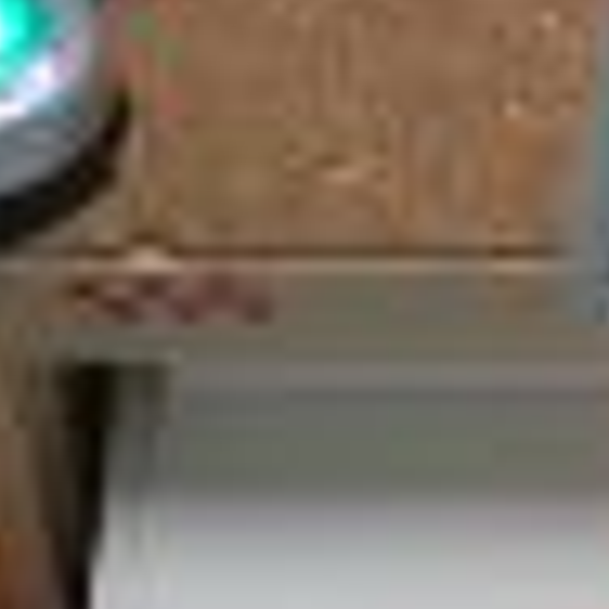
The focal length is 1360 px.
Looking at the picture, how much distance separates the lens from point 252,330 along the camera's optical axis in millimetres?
329

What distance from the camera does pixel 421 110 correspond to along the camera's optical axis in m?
0.34

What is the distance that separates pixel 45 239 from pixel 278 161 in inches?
2.30

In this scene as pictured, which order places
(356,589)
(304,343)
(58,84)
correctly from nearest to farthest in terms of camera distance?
(58,84), (304,343), (356,589)

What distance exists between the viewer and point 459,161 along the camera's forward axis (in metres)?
0.33

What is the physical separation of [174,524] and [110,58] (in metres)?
0.14

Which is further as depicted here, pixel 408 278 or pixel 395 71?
pixel 395 71

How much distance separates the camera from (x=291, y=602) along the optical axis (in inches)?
14.77

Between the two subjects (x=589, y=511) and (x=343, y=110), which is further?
(x=589, y=511)

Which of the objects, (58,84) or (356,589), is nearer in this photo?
(58,84)

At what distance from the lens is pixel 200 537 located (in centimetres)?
38.6

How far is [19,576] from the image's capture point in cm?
43.1

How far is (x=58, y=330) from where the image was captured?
0.33 m

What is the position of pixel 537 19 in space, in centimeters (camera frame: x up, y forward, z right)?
(7.6, 35.8, 6.2)

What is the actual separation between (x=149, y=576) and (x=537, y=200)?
151 millimetres

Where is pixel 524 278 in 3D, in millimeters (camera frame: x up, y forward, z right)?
(6, 314, 51)

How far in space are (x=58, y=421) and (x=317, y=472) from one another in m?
0.08

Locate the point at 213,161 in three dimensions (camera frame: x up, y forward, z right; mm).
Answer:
(34, 327, -22)

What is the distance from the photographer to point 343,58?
34.9 cm

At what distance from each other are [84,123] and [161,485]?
13.0 centimetres

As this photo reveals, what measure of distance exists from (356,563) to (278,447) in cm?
4.3

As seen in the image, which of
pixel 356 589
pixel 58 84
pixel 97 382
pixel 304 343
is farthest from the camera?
pixel 97 382

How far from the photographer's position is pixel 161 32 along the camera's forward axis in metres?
0.35
